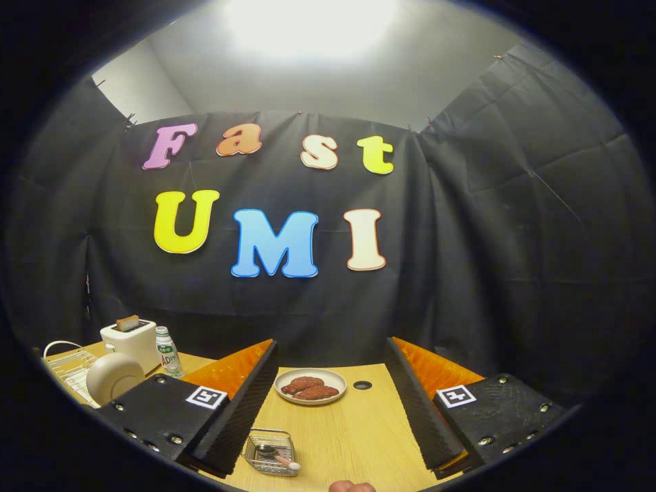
What's the camera's distance to point <202, 291>? Tell me briefly.
Depth: 774 millimetres.
What's the camera's distance to point <250, 112>? Tell me briefly.
Depth: 965 millimetres.
What's the camera's distance to point <365, 98>? Tell me briefly.
Depth: 1250 millimetres.
What's the camera's distance to point <434, 172>? Tell me briefly.
Depth: 984 millimetres.
